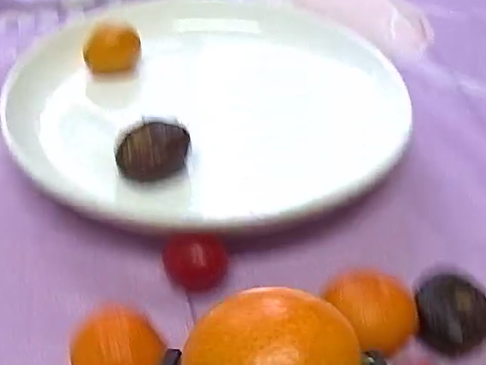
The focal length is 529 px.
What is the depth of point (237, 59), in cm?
38.7
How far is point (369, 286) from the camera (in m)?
0.227
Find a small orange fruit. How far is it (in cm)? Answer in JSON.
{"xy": [113, 47], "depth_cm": 33.9}
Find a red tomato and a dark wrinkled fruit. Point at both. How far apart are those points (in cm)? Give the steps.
Red tomato: pixel (195, 262), depth ≈ 24.1 cm
Dark wrinkled fruit: pixel (152, 151), depth ≈ 27.5 cm
Gap across the image ≈ 6.4 cm
Depth gap = 27.5 - 24.1 = 3.4 cm
Straight-line distance = √(gap across the image² + depth gap²) = √(6.4² + 3.4²) = 7.2 cm
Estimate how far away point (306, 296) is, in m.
0.112
